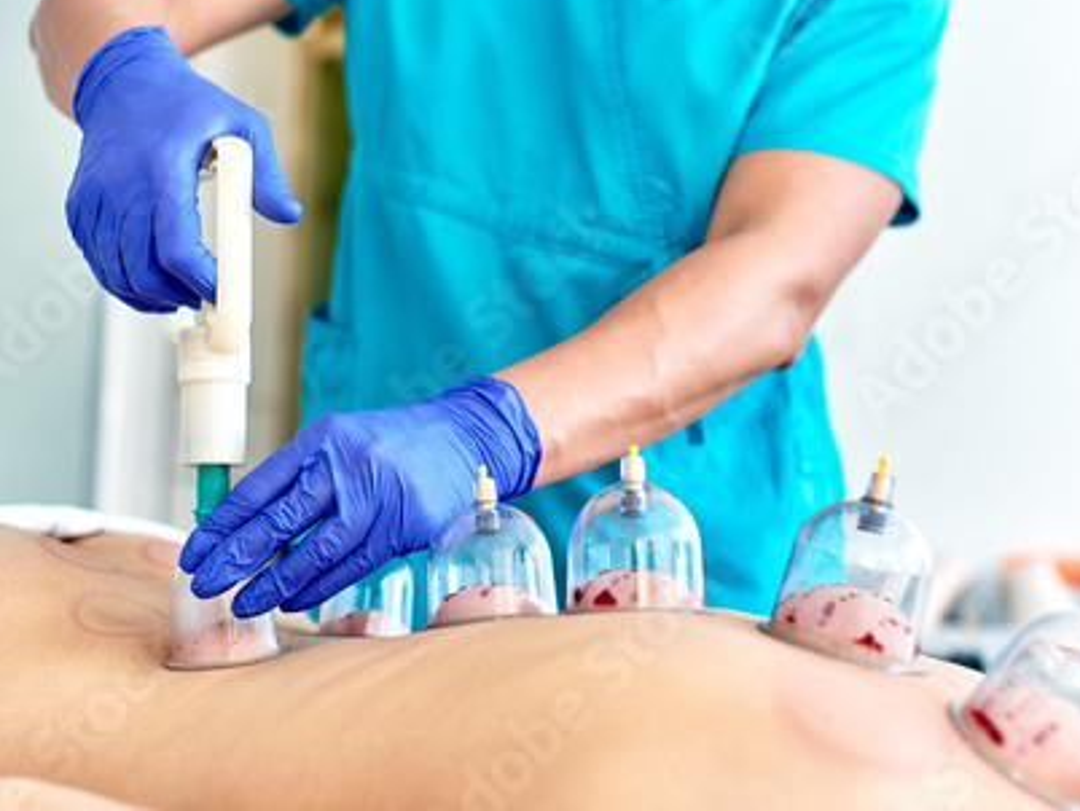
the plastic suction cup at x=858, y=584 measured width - 6.0 centimetres
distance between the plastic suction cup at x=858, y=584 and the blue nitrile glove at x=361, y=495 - 23.6 centimetres
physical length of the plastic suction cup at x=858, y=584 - 8.7 centimetres
